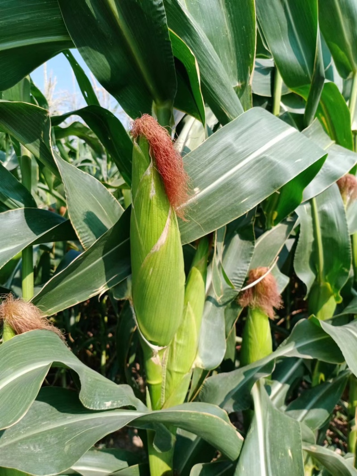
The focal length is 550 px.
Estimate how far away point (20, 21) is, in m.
0.57
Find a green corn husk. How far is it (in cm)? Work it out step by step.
Location: (155, 253)
Endpoints: (143, 137), (163, 345)
Span in pixels = √((163 − 143)² + (345 − 137)²) = 209 px
Actual span ≈ 22.0 cm
Distance from the camera = focal length × actual span ÷ span in pixels = 550 × 22.0 ÷ 209 = 57.9 cm
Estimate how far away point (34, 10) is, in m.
0.57
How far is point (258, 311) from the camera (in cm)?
77.0
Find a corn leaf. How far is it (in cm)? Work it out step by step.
Location: (242, 169)
Endpoints: (179, 224), (295, 129)
Span in pixels = √((295 − 179)² + (224 − 129)²) = 150 px
Actual span ≈ 16.4 cm
Distance from the camera = focal length × actual span ÷ span in pixels = 550 × 16.4 ÷ 150 = 60.1 cm
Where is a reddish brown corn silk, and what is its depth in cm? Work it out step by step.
Location: (164, 159)
Endpoints: (143, 114), (182, 217)
Span in pixels = √((182 − 143)² + (217 − 114)²) = 110 px
Actual span ≈ 11.0 cm
Distance from the camera = focal length × actual span ÷ span in pixels = 550 × 11.0 ÷ 110 = 55.0 cm
